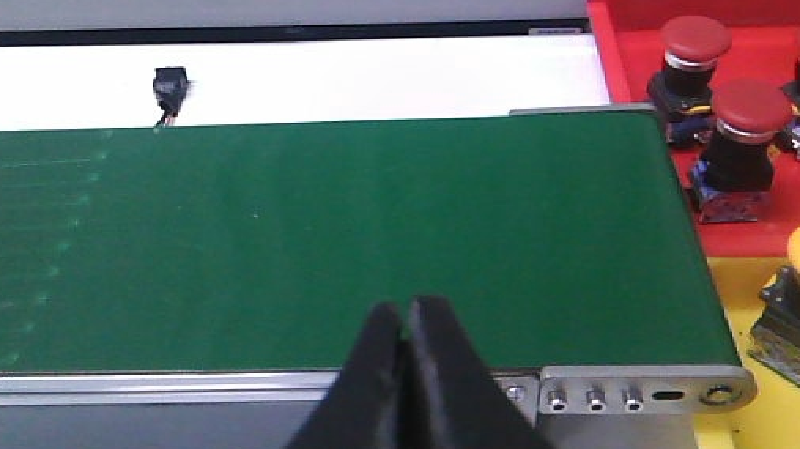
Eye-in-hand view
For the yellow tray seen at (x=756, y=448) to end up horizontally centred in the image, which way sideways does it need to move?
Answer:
left
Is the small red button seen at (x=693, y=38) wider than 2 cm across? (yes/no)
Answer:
yes
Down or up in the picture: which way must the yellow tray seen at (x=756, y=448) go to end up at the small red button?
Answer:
up
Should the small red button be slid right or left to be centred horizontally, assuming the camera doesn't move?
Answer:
left
